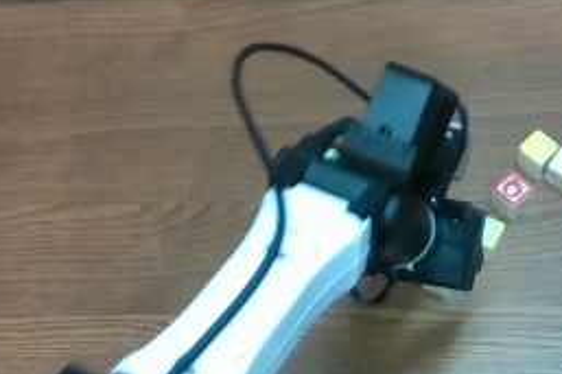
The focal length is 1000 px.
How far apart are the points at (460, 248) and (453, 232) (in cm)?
1.3
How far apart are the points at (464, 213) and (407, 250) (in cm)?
6.9
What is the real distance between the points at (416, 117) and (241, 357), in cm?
23.8
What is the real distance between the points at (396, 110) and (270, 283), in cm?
18.8
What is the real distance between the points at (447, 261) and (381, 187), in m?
0.18
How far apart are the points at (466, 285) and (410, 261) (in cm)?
5.8
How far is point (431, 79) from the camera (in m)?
0.66
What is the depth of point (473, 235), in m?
0.79
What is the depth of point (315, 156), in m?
0.60
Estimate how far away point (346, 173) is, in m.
0.60
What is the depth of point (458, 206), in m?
0.77
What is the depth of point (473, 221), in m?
0.77
